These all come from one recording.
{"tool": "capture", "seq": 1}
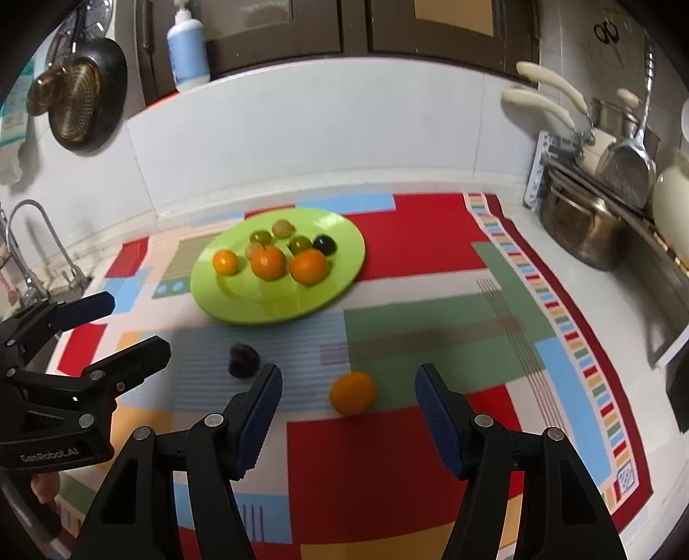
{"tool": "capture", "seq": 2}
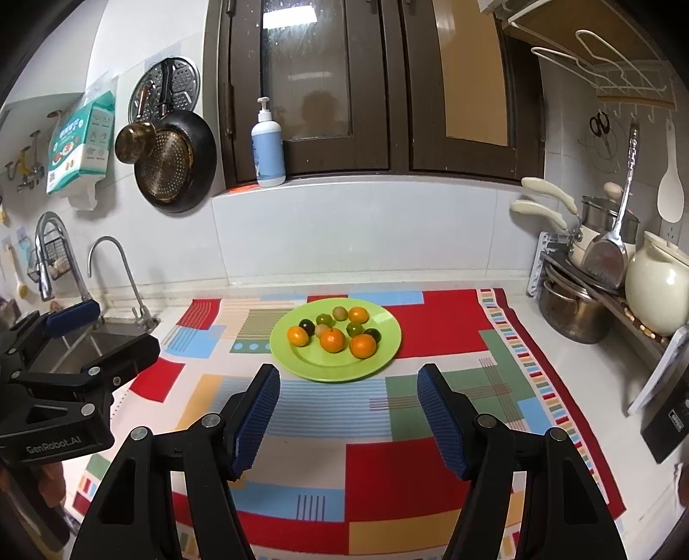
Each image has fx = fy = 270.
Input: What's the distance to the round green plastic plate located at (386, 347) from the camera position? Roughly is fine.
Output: It's roughly 400 millimetres from the lens.
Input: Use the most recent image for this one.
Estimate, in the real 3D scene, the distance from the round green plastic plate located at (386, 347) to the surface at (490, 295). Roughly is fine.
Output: The distance is about 287 millimetres.
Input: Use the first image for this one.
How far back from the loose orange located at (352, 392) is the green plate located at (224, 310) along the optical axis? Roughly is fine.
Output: Roughly 72 millimetres farther from the camera.
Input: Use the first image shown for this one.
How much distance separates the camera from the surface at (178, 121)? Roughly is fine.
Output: That's 275 millimetres.
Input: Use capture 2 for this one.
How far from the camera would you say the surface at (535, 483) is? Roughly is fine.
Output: The camera is 51 millimetres from the surface at (535, 483).
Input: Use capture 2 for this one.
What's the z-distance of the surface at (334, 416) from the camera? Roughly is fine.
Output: Somewhere near 312 millimetres.
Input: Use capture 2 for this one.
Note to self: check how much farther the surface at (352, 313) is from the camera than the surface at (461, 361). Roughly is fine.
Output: The gap is 85 millimetres.
